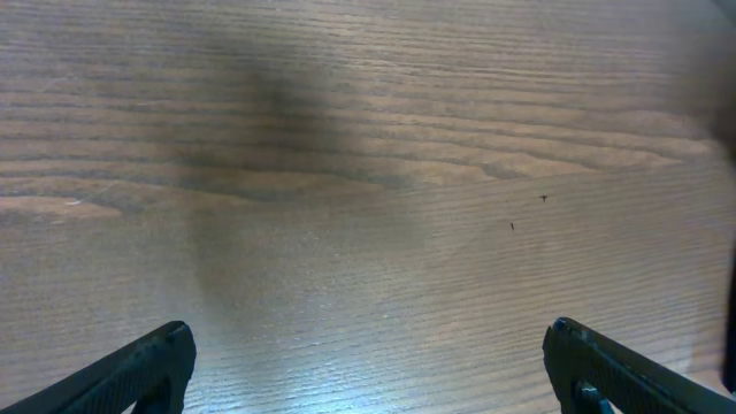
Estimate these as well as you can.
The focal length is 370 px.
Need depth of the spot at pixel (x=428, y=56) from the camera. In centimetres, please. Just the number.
28.9

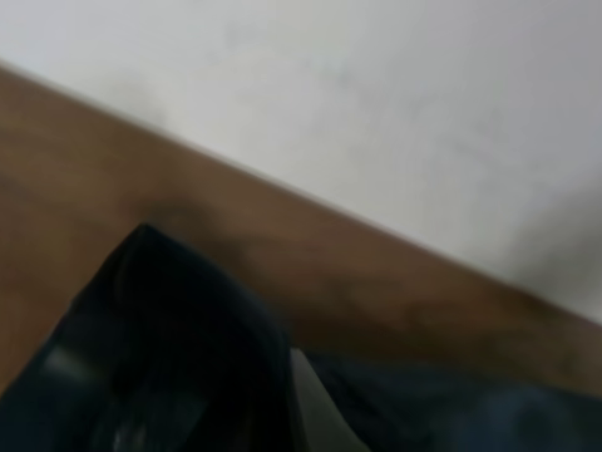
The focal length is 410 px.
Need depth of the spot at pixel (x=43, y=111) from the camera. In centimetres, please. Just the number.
36.7

